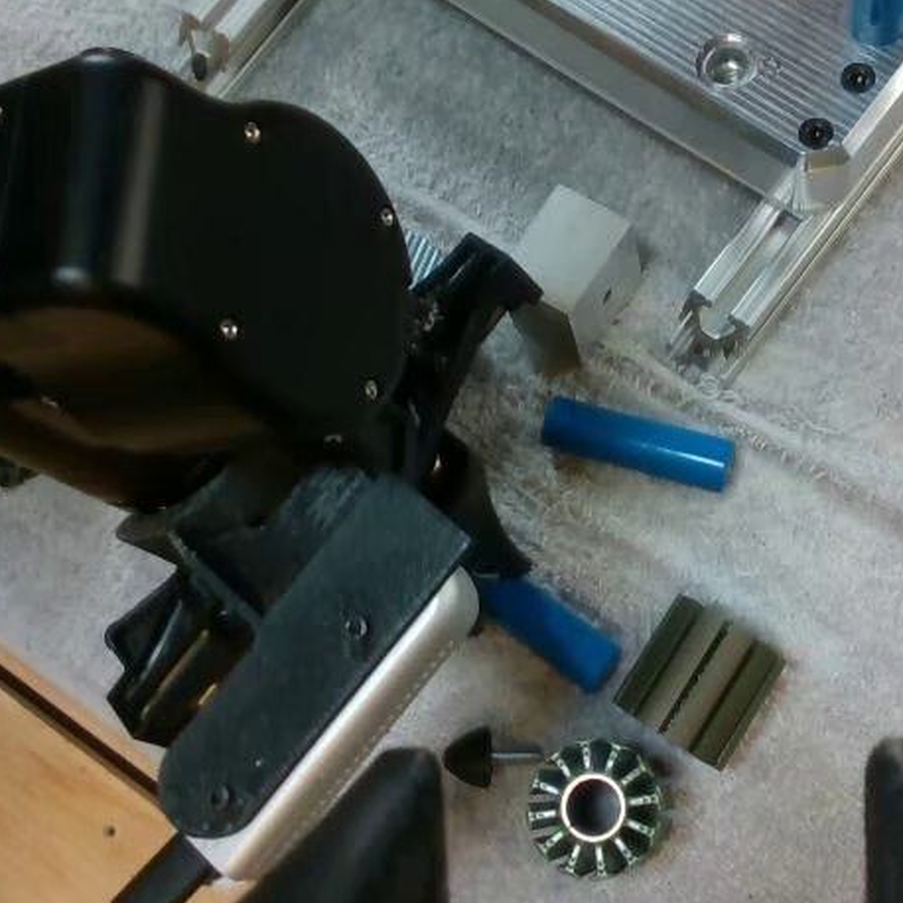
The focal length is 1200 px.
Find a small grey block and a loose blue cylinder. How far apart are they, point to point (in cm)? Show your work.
Small grey block: at (580, 271), depth ≈ 38.9 cm
Loose blue cylinder: at (635, 444), depth ≈ 39.9 cm
Difference across the image ≈ 5.9 cm
Depth difference = 39.9 − 38.9 = 1.0 cm
Straight-line distance = √(difference across the image² + depth difference²) = √(5.9² + 1.0²) = 6.0 cm
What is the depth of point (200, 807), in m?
0.243
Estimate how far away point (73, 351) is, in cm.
19.5
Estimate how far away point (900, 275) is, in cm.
41.4
